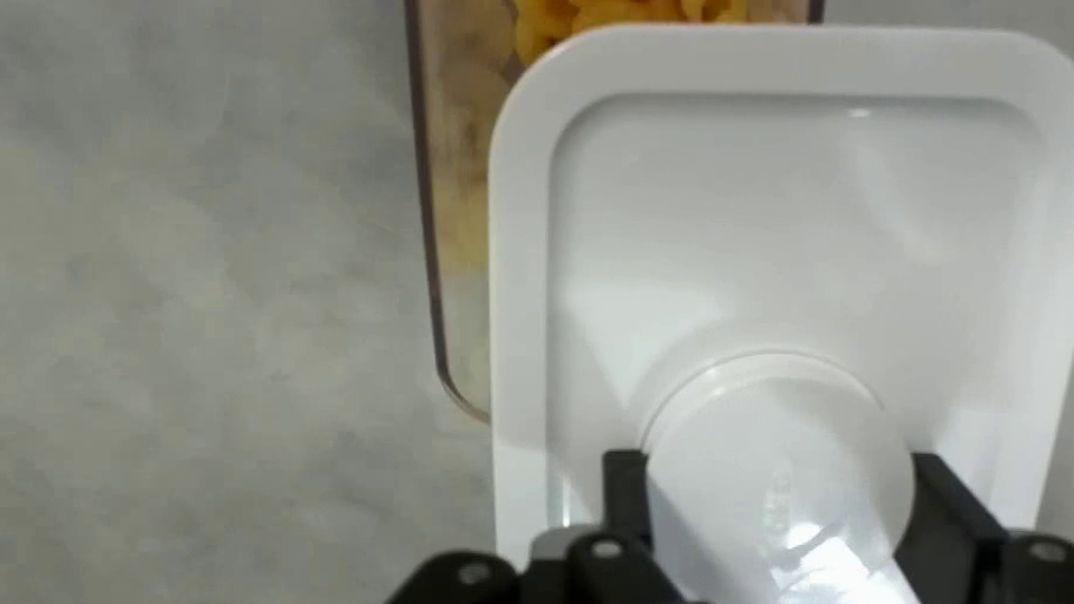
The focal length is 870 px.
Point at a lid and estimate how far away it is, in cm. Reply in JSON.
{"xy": [796, 201], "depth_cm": 16.5}
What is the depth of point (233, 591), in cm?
51.4
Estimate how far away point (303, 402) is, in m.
0.446
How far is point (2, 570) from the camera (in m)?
0.515
